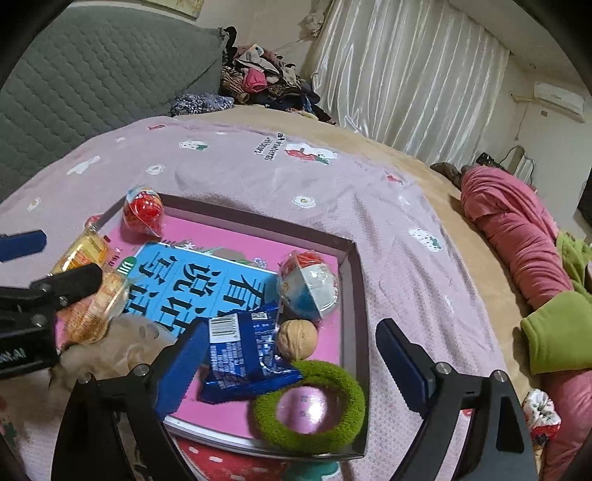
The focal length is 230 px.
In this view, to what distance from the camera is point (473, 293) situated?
0.29 metres

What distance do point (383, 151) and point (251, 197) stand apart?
94.6cm

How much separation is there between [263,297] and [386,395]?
0.485ft

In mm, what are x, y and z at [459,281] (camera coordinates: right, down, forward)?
(281, 38, 311)

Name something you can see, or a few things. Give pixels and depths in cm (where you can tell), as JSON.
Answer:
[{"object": "shallow tray", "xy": [350, 281], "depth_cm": 24.0}, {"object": "glossy blue foil packet", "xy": [244, 359], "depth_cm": 13.9}, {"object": "fuzzy green ring", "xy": [311, 403]}]

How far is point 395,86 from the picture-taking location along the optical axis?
64.57 inches

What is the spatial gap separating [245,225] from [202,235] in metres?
0.05

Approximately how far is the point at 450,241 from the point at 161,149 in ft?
2.13

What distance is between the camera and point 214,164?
0.38 metres

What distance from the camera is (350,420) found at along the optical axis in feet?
0.38

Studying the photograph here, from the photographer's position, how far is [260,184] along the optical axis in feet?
1.16

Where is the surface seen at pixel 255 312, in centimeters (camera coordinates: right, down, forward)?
(-3.0, 4.2, 17.3)

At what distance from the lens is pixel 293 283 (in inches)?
7.28

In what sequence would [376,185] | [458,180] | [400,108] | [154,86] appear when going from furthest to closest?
[400,108] → [458,180] → [154,86] → [376,185]

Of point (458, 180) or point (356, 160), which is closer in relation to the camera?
point (356, 160)

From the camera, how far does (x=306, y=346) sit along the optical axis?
161 mm

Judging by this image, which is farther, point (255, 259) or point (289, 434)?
point (255, 259)

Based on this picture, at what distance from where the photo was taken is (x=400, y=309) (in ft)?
0.79
